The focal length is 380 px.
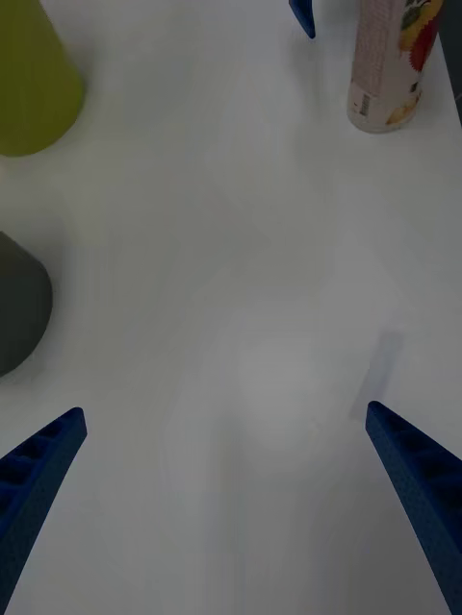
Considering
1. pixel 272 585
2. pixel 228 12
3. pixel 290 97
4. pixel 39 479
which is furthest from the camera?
pixel 228 12

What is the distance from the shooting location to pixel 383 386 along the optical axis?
12.26 inches

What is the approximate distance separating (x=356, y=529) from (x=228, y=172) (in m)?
0.35

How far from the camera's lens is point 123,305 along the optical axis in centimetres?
38.7

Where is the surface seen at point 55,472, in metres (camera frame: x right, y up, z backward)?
(-0.062, -0.058, -0.133)

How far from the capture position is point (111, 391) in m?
0.36

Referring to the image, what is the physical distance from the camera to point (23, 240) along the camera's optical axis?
0.44 m

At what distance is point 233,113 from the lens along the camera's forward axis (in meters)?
0.43

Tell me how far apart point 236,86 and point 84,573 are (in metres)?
0.52

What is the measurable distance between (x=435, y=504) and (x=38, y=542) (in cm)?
35.1

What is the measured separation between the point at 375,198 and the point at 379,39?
0.418ft

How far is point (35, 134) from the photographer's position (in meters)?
0.46

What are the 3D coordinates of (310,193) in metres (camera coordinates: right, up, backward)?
(0.081, 0.117, -0.379)

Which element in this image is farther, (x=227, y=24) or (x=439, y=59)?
(x=227, y=24)

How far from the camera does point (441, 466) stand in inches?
4.62

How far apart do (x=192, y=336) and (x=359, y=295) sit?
0.16 meters

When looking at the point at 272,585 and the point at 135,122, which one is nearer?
the point at 272,585

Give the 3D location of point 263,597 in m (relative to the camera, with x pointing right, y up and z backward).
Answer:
(0.025, -0.214, -0.279)

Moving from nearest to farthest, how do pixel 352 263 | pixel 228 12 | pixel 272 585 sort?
pixel 272 585 < pixel 352 263 < pixel 228 12

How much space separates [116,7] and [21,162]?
26.9 centimetres

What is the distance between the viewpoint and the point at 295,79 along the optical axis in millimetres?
428

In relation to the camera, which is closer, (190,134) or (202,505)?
(202,505)

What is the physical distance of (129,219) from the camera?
0.42 metres
